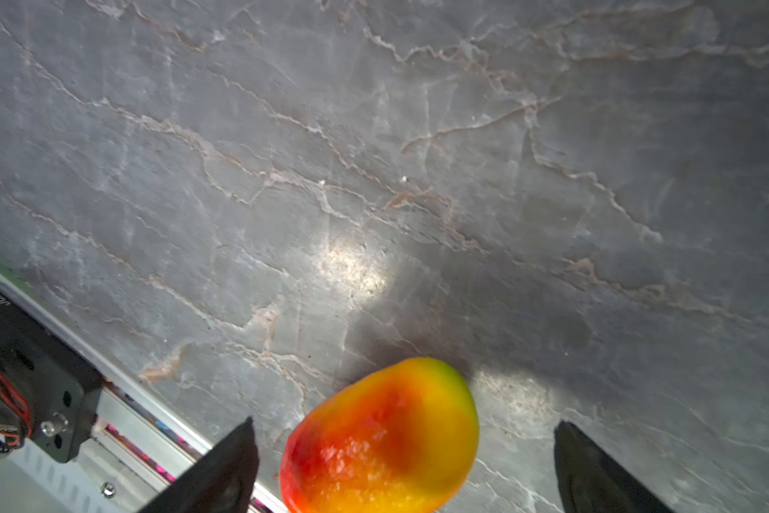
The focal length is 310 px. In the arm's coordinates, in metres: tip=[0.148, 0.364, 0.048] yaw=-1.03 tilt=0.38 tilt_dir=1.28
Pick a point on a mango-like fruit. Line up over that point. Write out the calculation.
Mango-like fruit: pixel (380, 452)
Where the gripper would land: (400, 440)
Offset right in the picture ≈ -0.005 m
Offset up in the picture ≈ -0.003 m
Picture right, in the arm's axes = (cos(yaw), sin(yaw)) = (cos(-1.03), sin(-1.03)) = (0.515, -0.857)
Picture up, in the arm's axes = (-sin(yaw), cos(yaw)) = (0.857, 0.515)
Move = offset right × picture right + offset up × picture up = -0.005 × (0.515, -0.857) + (-0.003) × (0.857, 0.515) = (-0.005, 0.003) m
New position = tip + move = (0.148, 0.364) + (-0.005, 0.003) = (0.143, 0.367) m
Distance to move = √((-0.005)² + 0.003²) = 0.006 m
Lined up already (within 0.02 m)? 0.006 < 0.02, so yes
